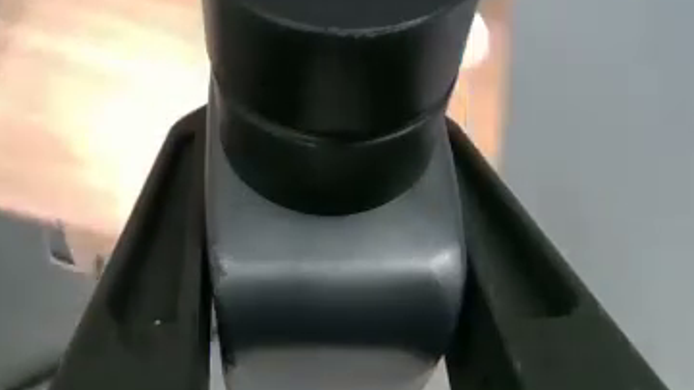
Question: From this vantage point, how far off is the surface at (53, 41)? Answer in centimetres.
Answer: 42.1 cm.

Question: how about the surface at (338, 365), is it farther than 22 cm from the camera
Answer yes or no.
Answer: No.

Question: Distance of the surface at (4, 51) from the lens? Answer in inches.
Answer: 16.1 in.

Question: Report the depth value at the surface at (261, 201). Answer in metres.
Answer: 0.089 m.

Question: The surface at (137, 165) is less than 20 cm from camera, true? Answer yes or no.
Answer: No.

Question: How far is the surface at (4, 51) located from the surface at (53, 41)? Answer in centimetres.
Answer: 3.4 cm.

